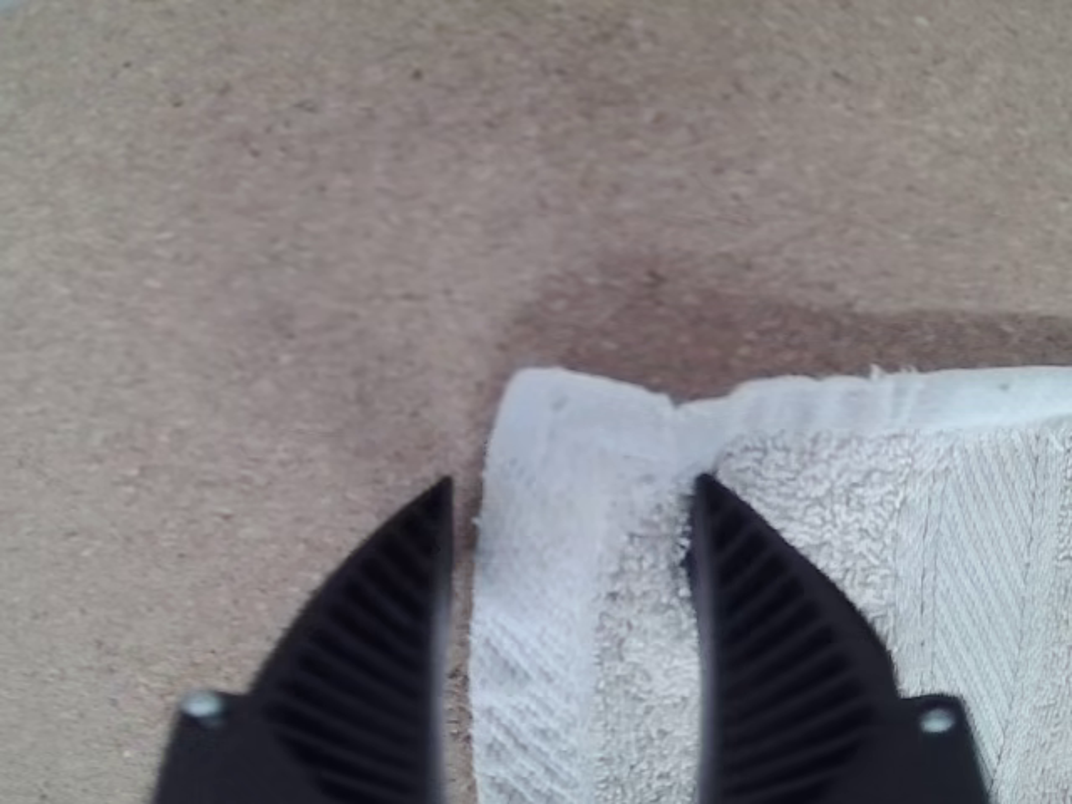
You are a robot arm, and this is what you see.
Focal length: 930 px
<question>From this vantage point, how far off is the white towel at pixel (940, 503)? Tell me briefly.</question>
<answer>122 mm.</answer>
